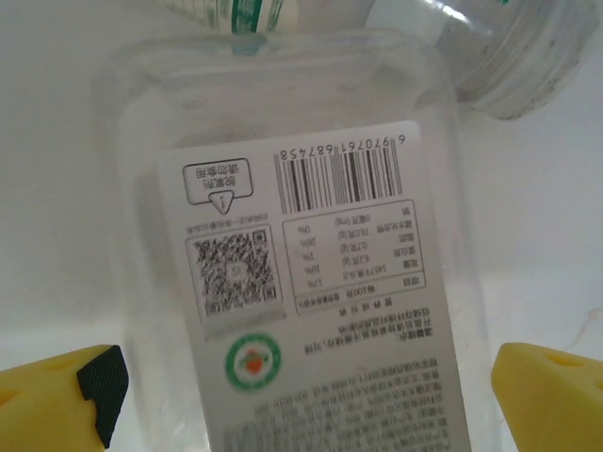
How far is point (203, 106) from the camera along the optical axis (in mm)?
129

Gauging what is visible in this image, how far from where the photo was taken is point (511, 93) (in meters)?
0.144

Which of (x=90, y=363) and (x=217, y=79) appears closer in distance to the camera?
(x=90, y=363)

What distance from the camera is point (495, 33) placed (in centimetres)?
14.2

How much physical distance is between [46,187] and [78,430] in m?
0.084

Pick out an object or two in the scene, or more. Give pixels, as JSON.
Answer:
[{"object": "flat clear bottle", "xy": [311, 283]}]

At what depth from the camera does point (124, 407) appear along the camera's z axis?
129mm

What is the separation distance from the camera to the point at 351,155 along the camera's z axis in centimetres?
8.5

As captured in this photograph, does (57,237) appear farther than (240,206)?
Yes

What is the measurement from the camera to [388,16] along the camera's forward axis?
0.138 m

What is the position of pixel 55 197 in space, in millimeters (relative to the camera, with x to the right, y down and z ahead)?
(-84, -10, 125)

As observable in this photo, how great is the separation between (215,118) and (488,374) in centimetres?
14.4

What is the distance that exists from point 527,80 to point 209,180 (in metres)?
0.134

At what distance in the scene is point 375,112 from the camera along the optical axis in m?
0.138

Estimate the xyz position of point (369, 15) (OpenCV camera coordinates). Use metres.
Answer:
(0.025, -0.078, 0.137)

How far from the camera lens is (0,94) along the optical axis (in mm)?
123

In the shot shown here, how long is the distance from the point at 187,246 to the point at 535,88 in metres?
0.146

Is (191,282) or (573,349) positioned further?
(573,349)
